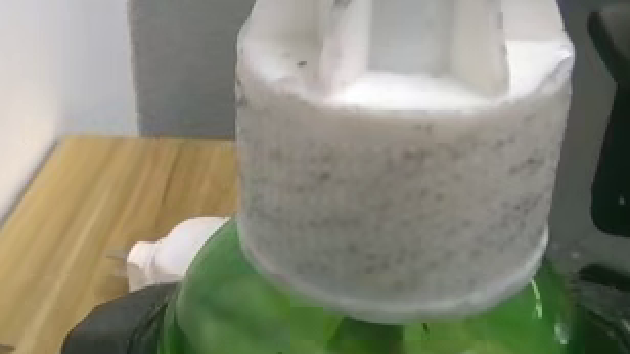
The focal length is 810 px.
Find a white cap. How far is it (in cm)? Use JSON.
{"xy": [406, 66], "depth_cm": 5.6}
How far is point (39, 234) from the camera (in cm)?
47.2
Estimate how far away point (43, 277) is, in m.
0.44
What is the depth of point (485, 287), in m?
0.06
